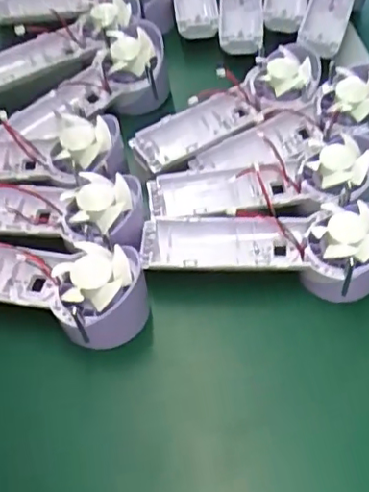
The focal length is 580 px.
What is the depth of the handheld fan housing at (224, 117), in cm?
49.6
